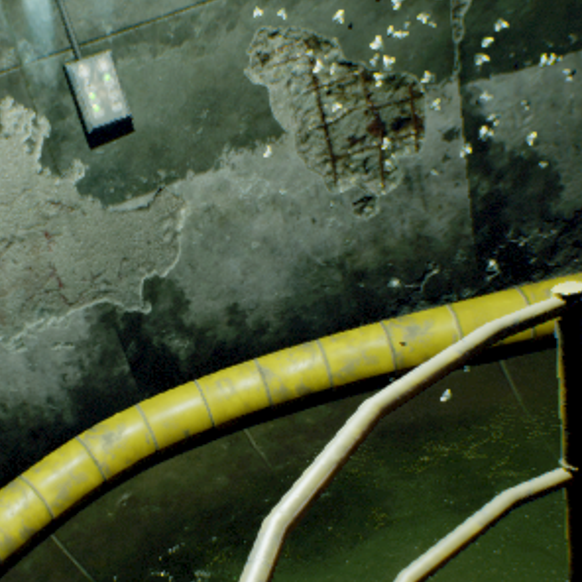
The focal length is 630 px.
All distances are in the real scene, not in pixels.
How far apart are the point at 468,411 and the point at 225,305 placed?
1915 millimetres

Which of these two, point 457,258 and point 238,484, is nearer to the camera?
point 238,484

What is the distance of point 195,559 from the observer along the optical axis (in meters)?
3.88

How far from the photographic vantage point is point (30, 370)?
13.6 feet

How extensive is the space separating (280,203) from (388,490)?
2133mm

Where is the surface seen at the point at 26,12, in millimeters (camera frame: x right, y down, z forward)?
(-1534, -1585, 3660)

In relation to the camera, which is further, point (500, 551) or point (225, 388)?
point (225, 388)

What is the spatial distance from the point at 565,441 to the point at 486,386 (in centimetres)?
320

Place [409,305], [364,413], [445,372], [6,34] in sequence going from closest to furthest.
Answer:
[364,413]
[445,372]
[6,34]
[409,305]

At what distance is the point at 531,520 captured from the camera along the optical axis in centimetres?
393

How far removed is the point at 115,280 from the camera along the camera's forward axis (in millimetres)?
4415

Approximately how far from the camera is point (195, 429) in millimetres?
4499

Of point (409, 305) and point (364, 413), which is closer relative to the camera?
point (364, 413)

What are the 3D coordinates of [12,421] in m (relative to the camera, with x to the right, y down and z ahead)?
(-1.95, 0.91, 4.09)

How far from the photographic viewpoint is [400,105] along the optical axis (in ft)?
15.3

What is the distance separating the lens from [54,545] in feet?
12.9

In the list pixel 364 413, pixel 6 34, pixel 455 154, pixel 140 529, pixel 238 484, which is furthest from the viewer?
pixel 455 154

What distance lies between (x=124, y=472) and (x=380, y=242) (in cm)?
255

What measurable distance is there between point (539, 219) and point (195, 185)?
8.17 ft

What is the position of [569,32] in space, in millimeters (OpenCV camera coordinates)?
(1675, -1567, 4622)

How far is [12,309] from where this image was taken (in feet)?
13.2

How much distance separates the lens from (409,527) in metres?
4.02

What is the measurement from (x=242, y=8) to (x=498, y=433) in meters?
3.22
